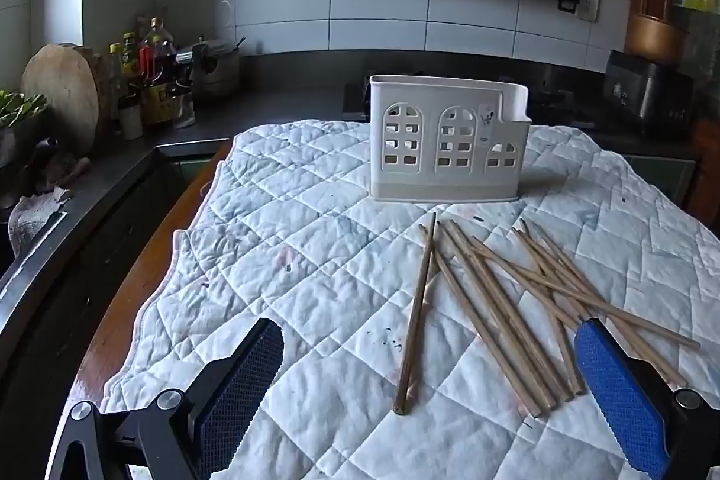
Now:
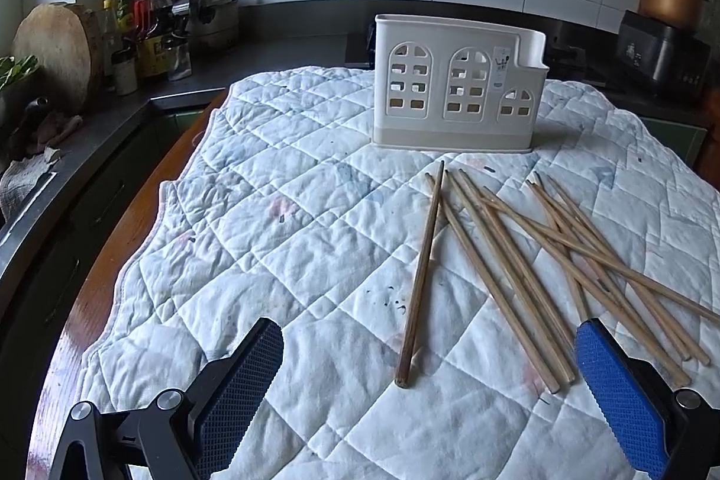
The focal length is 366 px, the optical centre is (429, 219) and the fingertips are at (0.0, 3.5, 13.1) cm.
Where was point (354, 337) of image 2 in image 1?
[356, 373]
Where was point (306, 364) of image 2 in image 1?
[314, 395]
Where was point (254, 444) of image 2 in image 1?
[268, 463]
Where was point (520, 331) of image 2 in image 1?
[505, 364]
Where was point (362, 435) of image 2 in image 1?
[365, 456]
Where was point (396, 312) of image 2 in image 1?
[394, 350]
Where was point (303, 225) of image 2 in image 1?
[308, 273]
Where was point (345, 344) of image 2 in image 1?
[349, 378]
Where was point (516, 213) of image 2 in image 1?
[502, 260]
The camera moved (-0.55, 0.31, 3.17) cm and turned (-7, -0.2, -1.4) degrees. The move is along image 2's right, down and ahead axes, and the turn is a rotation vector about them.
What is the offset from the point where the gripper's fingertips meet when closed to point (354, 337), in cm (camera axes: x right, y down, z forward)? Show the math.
Match in image 1: (356, 373)
Lens distortion: too large to triangulate
Depth by eye ≈ 21.1 cm
Right of the camera ≈ -4.6 cm
Down from the camera ≈ 7.2 cm
From the fingertips = (right, down, depth) - fingertips = (-4.6, 7.2, 21.1) - (0.0, 3.5, 13.1) = (-4.6, 3.7, 8.0) cm
Would the fingertips close on that exact spot? no
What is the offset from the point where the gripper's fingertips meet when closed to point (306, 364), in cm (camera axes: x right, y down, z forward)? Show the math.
Match in image 1: (314, 395)
Lens distortion: too large to triangulate
Depth by eye ≈ 19.2 cm
Right of the camera ≈ -7.1 cm
Down from the camera ≈ 8.4 cm
From the fingertips = (right, down, depth) - fingertips = (-7.1, 8.4, 19.2) - (0.0, 3.5, 13.1) = (-7.1, 4.9, 6.1) cm
Would the fingertips close on that exact spot? no
